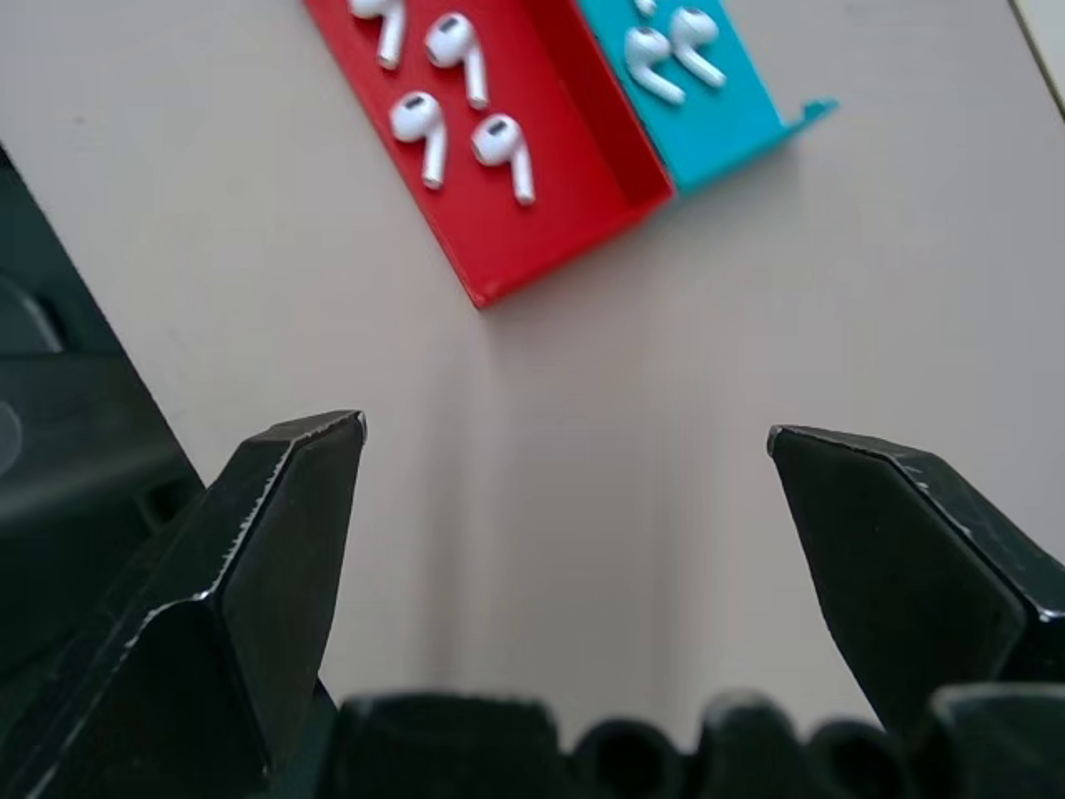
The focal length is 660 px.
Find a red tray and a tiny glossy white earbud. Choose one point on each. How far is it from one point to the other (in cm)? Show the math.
Red tray: pixel (596, 167), depth ≈ 23.3 cm
Tiny glossy white earbud: pixel (416, 117), depth ≈ 21.9 cm
Difference in the image plane ≈ 6.3 cm
Depth difference = 23.3 − 21.9 = 1.4 cm
Distance = √(difference in the image plane² + depth difference²) = √(6.3² + 1.4²) = 6.5 cm
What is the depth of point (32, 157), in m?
0.209
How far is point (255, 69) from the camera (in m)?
0.223
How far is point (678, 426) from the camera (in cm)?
23.8
